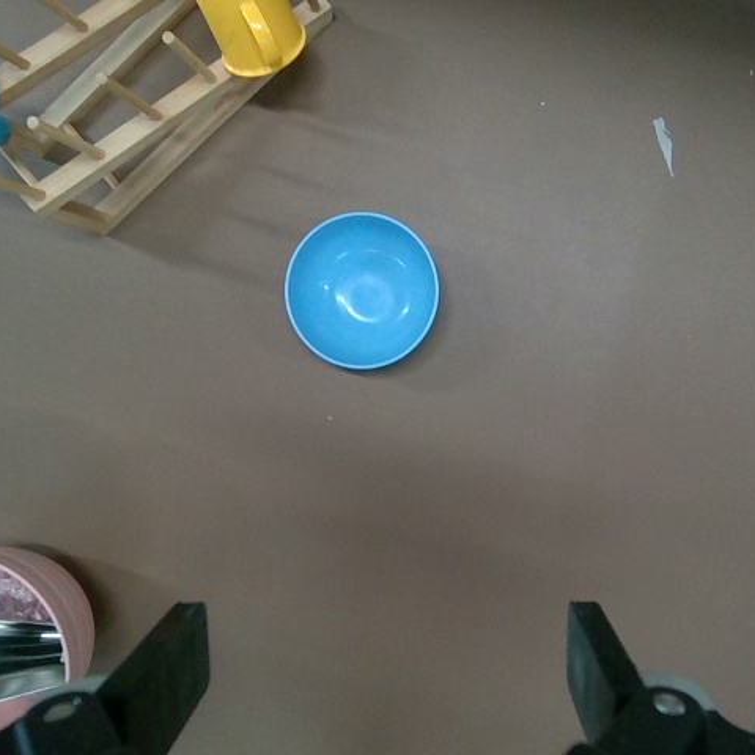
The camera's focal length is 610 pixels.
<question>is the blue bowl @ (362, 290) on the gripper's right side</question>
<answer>no</answer>
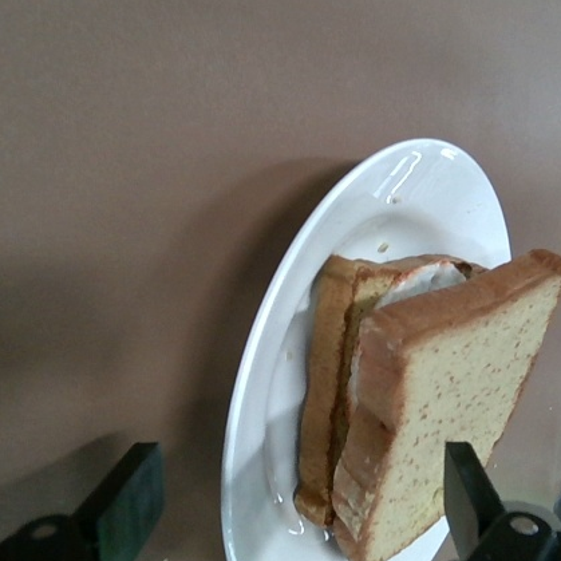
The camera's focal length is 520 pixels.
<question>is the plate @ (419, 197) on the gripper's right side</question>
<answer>yes</answer>
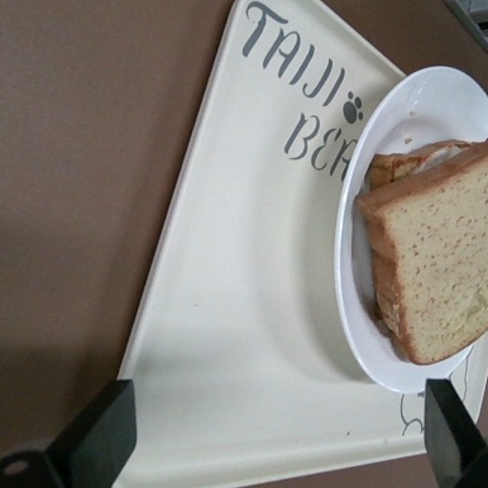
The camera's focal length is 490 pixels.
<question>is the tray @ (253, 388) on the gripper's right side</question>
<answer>no</answer>
